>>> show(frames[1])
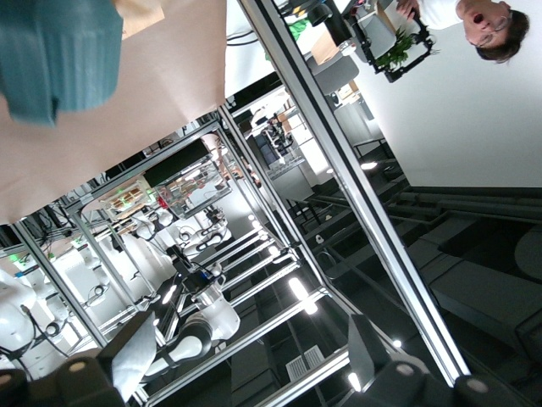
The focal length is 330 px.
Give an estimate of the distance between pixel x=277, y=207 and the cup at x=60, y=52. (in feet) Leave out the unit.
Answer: 5.4
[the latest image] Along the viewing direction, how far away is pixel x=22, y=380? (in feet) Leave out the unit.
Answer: 0.3
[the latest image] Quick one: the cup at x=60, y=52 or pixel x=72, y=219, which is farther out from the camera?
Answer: pixel x=72, y=219
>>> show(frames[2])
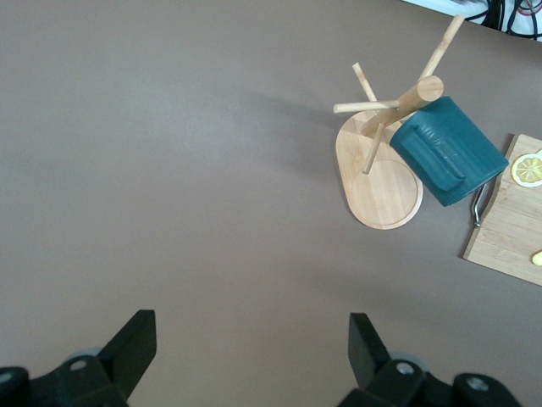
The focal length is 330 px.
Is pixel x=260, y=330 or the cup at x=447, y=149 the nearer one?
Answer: cup at x=447, y=149
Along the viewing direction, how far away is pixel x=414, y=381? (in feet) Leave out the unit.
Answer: 0.3
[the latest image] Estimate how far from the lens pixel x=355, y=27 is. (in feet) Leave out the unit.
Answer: 1.9
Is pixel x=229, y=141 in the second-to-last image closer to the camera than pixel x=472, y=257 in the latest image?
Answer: no
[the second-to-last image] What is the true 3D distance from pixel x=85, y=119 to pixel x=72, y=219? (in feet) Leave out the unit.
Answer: 5.3
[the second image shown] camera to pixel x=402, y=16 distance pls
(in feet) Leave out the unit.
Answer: 1.9
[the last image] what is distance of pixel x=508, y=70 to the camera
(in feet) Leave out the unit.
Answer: 1.9
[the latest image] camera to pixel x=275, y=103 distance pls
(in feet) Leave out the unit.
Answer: 2.0
